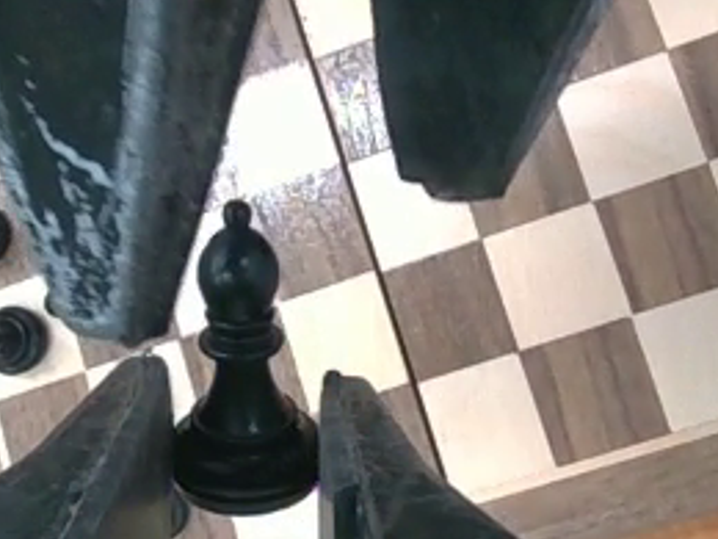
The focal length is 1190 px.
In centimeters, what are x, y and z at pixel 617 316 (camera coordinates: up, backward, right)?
(-1.2, -30.4, 6.5)

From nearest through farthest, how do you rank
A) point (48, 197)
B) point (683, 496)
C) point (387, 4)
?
point (48, 197) → point (387, 4) → point (683, 496)

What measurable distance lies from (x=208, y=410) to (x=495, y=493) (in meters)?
0.18

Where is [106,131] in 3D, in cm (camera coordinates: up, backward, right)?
(1.1, -9.5, -2.1)

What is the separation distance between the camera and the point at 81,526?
0.09 metres

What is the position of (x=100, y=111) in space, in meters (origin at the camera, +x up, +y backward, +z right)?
(0.013, -0.094, -0.021)

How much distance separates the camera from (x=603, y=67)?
0.31 m

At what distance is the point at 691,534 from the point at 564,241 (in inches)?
3.40

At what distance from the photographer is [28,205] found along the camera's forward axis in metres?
0.11

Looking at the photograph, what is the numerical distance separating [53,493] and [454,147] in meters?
0.06

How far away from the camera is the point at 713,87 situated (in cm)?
30.4

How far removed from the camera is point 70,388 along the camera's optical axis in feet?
1.09

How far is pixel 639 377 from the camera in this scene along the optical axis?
0.30 metres

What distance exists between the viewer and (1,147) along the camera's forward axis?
0.11m

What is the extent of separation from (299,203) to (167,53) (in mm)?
239

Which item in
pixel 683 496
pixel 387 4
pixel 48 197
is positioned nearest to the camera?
pixel 48 197

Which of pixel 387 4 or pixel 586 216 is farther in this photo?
pixel 586 216

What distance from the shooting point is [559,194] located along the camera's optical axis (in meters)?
0.31

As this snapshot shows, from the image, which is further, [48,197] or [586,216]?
[586,216]

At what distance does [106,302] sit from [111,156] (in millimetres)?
17

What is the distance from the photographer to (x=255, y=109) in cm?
32.8

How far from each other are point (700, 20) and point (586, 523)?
13.1 centimetres
